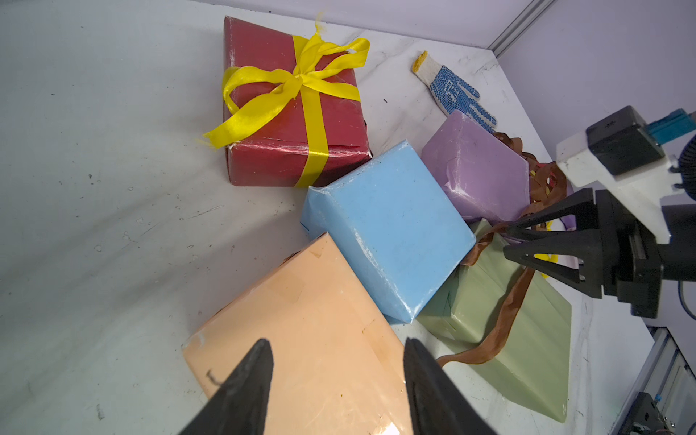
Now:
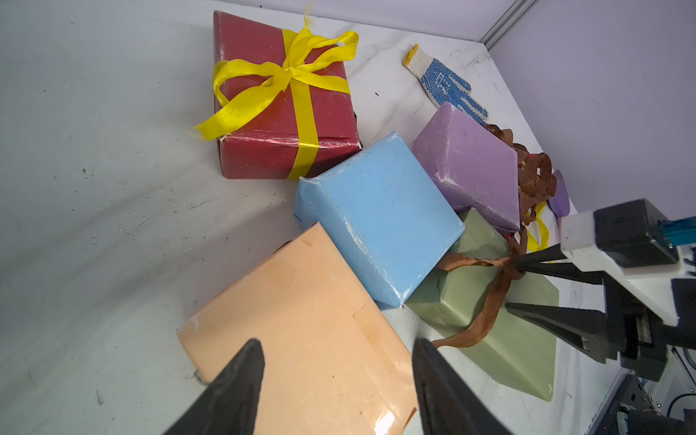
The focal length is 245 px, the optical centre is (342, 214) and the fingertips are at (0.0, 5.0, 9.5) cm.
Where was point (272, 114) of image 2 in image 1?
[282, 122]
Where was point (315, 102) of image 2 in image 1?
[326, 109]
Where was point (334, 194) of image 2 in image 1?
[344, 204]
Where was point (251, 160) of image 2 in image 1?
[259, 168]
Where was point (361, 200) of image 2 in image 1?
[371, 211]
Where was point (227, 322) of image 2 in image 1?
[233, 337]
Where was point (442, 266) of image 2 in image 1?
[453, 280]
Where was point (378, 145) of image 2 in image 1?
[389, 154]
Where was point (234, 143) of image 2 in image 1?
[243, 151]
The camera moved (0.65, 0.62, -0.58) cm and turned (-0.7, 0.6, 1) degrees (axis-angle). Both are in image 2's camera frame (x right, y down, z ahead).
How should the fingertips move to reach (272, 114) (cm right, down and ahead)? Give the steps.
In image 1: (282, 122)
Lens distortion: small
Without the rotation = (282, 122) rotated by (0.7, -0.6, -1) degrees = (277, 119)
Parallax in x = 277 − 272 = 5 px, too small to triangulate
Depth by eye ≈ 22.3 cm
Right of the camera ≈ -6.4 cm
Down from the camera ≈ -8.5 cm
Offset = (right, down, depth) − fingertips = (-6.4, -8.5, 22.3) − (0.0, 5.0, 9.5) = (-6.4, -13.5, 12.8) cm
Between the fingers? no
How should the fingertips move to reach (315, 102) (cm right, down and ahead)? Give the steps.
In image 1: (326, 109)
Lens distortion: small
Without the rotation = (326, 109) rotated by (0.7, -0.6, -1) degrees = (321, 106)
Parallax in x = 321 − 315 = 6 px, too small to triangulate
Depth by eye ≈ 24.7 cm
Right of the camera ≈ -2.7 cm
Down from the camera ≈ -10.6 cm
Offset = (right, down, depth) − fingertips = (-2.7, -10.6, 24.7) − (0.0, 5.0, 9.5) = (-2.7, -15.6, 15.2) cm
Between the fingers? no
